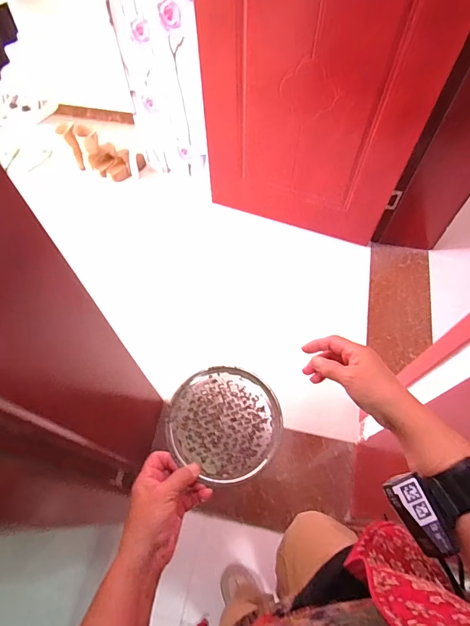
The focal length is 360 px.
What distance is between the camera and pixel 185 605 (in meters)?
1.107

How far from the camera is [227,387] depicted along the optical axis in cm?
48.4

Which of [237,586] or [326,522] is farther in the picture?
[237,586]

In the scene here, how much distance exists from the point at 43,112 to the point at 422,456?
7.965ft

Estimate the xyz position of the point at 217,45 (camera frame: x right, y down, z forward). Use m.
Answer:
(-0.058, -0.904, 1.229)

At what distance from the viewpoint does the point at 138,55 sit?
1504 millimetres

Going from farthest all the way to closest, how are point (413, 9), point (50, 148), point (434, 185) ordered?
point (50, 148), point (434, 185), point (413, 9)

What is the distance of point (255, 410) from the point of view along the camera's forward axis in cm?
47.3

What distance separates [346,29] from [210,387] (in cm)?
114.3

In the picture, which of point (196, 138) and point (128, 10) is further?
point (196, 138)

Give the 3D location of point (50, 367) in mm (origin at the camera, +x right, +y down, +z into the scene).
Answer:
(-392, 115, 774)

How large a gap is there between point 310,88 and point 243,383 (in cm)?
115.8

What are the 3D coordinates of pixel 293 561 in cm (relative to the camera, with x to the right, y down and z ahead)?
(11.1, 47.0, 68.9)

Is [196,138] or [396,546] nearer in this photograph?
[396,546]

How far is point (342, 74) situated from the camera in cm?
115.6

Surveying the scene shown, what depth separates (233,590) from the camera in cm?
105.3

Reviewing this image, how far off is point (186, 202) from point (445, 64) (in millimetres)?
1239

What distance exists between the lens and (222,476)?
17.33 inches

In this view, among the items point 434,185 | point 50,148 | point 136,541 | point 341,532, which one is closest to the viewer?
point 136,541

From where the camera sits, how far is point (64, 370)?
31.69 inches

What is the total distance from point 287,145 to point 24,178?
1.386 meters

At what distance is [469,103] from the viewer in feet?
4.232

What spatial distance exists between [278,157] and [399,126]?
18.45 inches
